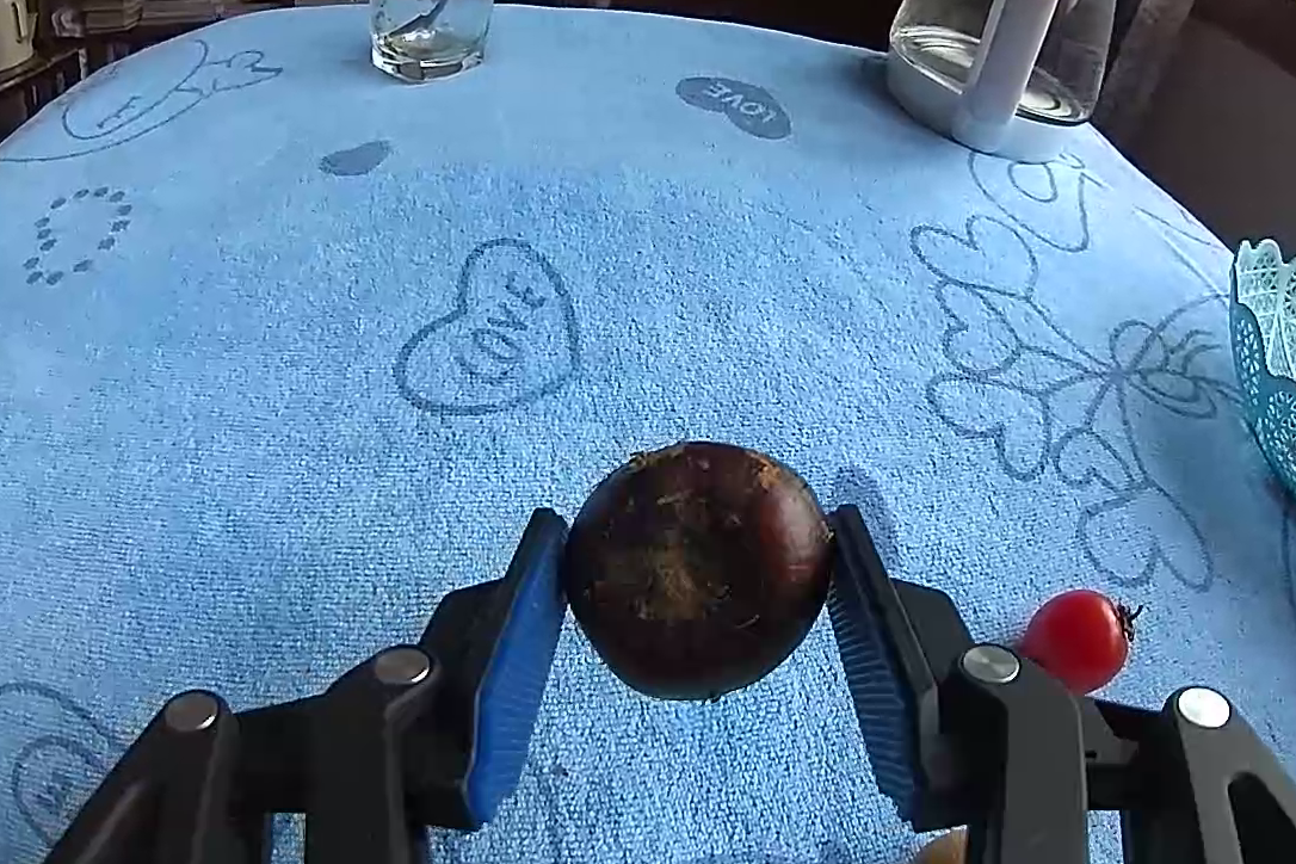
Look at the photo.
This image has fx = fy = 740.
- the kettle at [1004, 20] z distance from camera: 34.9 cm
- the dark round fruit at [699, 549] real width: 4.1 cm
